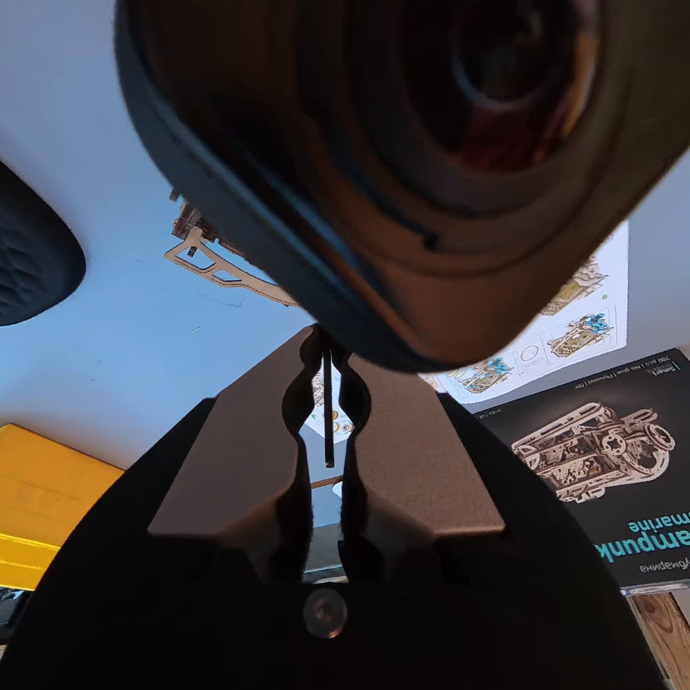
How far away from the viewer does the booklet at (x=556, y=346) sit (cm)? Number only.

32.9

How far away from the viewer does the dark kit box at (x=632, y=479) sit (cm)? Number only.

30.0

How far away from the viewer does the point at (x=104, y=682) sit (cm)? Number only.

4.2

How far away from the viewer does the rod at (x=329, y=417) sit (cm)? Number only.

14.3

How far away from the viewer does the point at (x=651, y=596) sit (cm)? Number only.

192.6

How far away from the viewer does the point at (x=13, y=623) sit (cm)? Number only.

331.0

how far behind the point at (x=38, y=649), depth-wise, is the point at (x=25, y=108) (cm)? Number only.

12.9

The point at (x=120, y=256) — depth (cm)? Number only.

23.7

